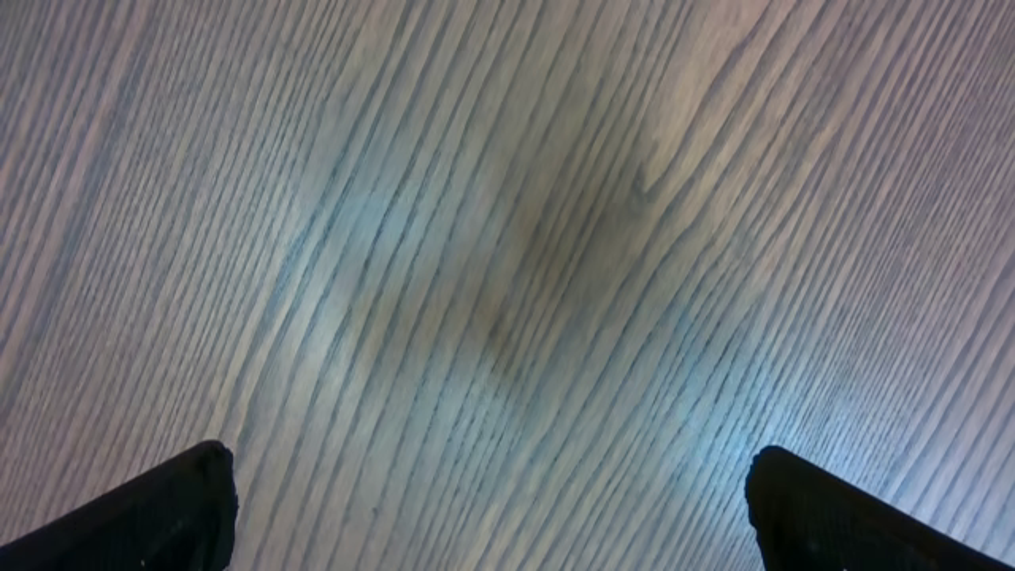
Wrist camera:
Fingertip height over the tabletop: 12 cm
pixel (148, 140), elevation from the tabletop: 0 cm
